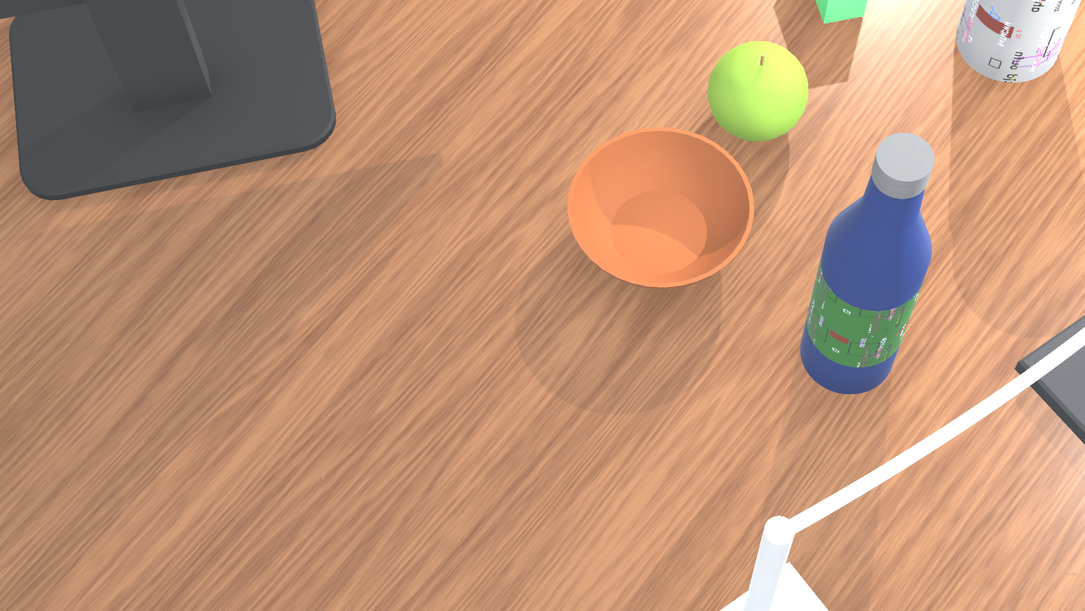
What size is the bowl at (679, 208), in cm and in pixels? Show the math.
Real span ~ 12.1 cm
Endpoints: (567, 208), (753, 208)
Span in pixels = 753 - 567 = 186 px
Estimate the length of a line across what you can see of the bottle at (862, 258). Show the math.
Real span ~ 5.8 cm
Endpoints: (824, 245), (922, 280)
Span in pixels = sqrt((922 - 824)**2 + (280 - 245)**2) = 104 px
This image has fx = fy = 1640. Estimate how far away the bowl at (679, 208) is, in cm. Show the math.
Depth = focal length * real span / span in pixels = 1640 * 12.1 / 186 = 106.7 cm
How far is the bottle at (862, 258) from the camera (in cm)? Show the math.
Depth = focal length * real span / span in pixels = 1640 * 5.8 / 104 = 91.5 cm
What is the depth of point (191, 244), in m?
1.109
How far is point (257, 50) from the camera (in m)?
1.170
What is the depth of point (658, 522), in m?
1.007
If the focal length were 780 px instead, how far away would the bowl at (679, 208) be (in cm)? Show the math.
Depth = focal length * real span / span in pixels = 780 * 12.1 / 186 = 50.7 cm
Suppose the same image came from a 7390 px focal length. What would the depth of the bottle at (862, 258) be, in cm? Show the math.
Depth = focal length * real span / span in pixels = 7390 * 5.8 / 104 = 412.1 cm
